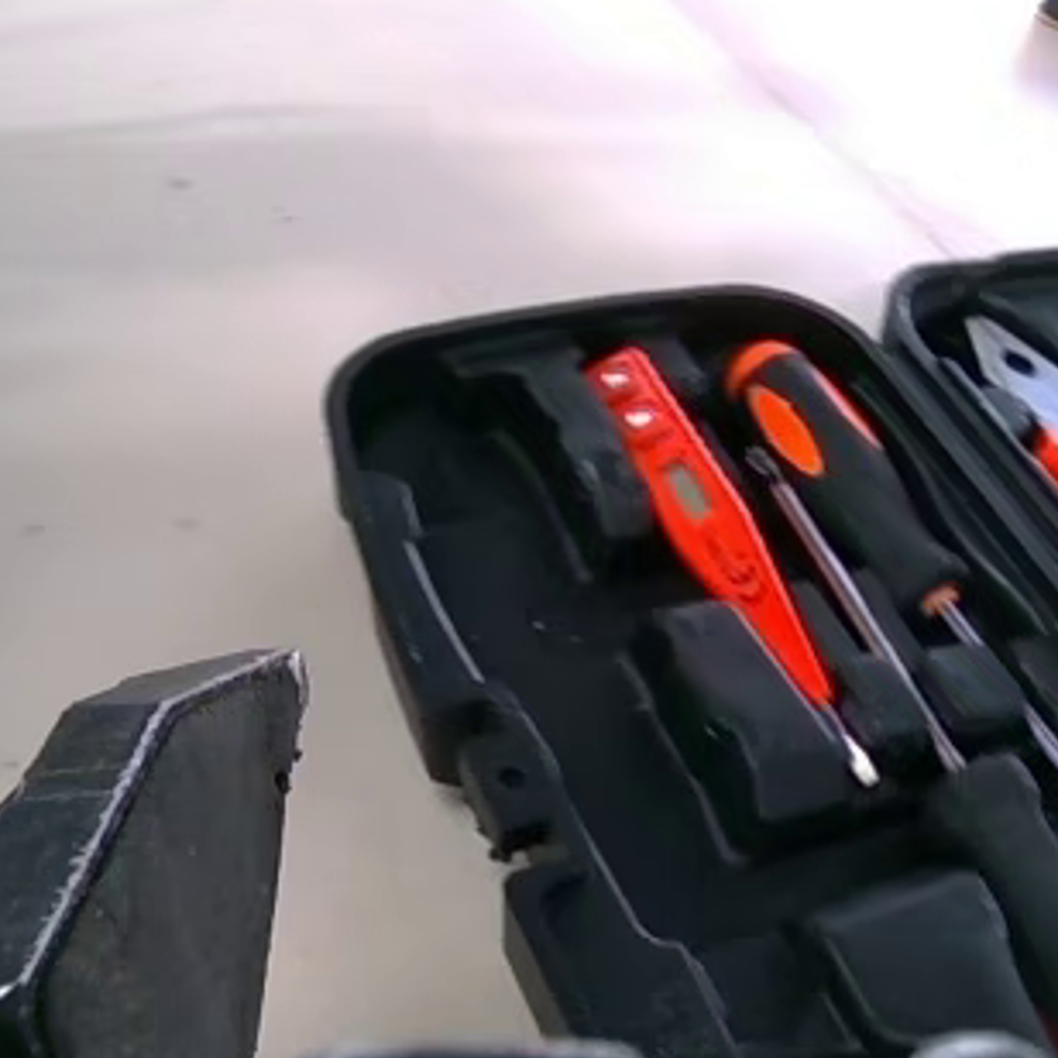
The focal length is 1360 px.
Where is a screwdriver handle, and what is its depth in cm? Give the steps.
Pixel: (822, 441)
Endpoints: (808, 501), (881, 450)
Size in the image = sqrt((881 - 808)**2 + (501 - 450)**2) = 89 px
Real size ~ 2.1 cm
Depth = focal length * real size / size in the image = 1360 * 2.1 / 89 = 32.1 cm
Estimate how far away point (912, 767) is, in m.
0.26
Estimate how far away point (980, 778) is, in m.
0.25
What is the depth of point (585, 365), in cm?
32.2
